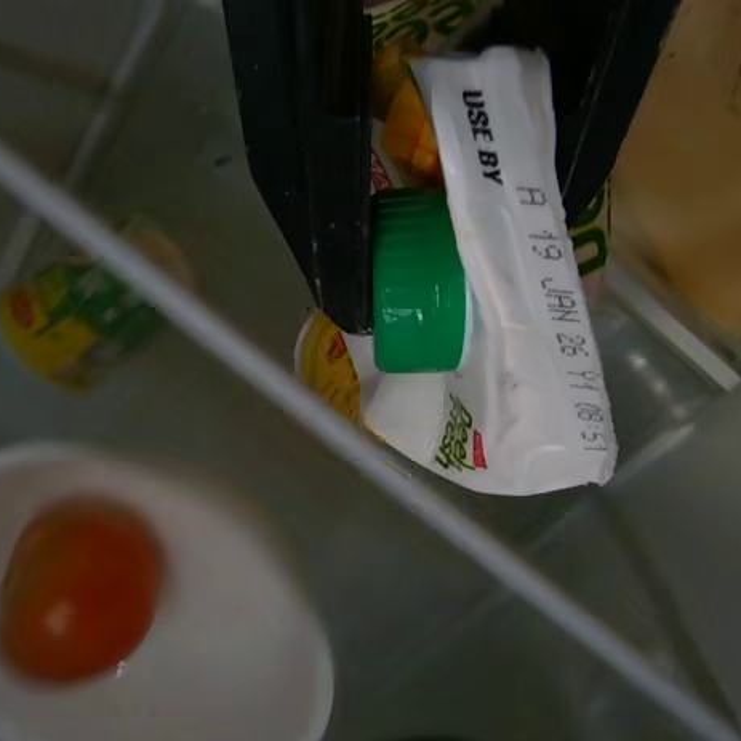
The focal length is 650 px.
How long is it, the green cap?
Around 0.024 meters long.

Estimate how far from the lens the green cap is.
I'd estimate 0.084 meters.

How wide is the green cap where the fingers would close on it?
That'd be about 0.012 meters.

